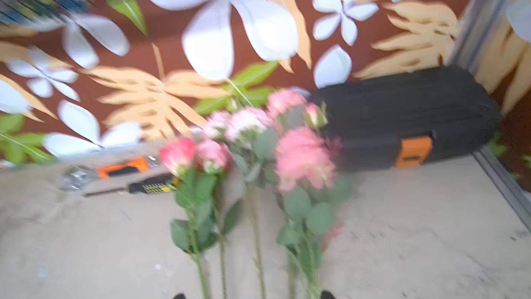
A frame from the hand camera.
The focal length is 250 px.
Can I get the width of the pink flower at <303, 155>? 2.7 inches
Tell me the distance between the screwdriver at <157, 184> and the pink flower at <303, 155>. 9.8 inches
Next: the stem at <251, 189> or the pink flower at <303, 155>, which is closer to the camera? the pink flower
